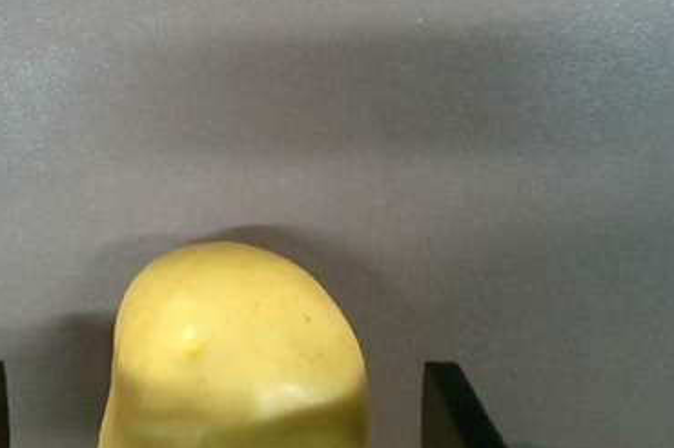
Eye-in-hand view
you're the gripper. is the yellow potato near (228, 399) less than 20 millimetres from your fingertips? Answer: no
